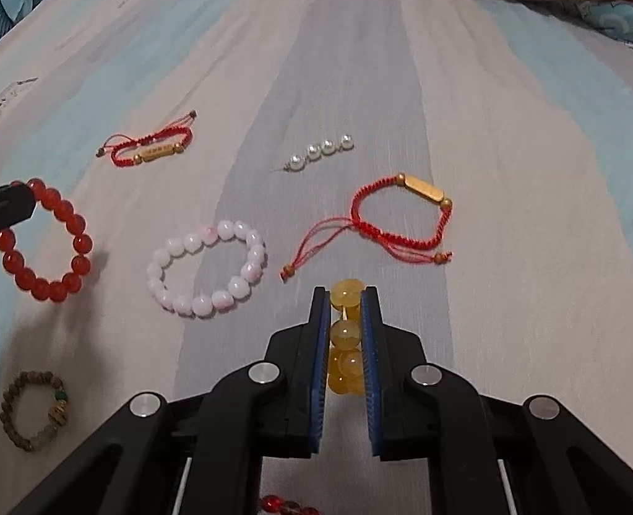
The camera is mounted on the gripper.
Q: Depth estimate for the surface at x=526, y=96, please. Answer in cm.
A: 31.8
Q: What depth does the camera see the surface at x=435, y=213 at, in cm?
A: 23.7
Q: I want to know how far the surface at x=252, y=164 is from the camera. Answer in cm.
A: 27.9
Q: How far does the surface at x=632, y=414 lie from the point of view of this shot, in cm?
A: 14.5
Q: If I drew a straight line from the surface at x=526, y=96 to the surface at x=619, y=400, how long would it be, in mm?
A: 301
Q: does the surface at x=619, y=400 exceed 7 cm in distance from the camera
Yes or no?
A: yes
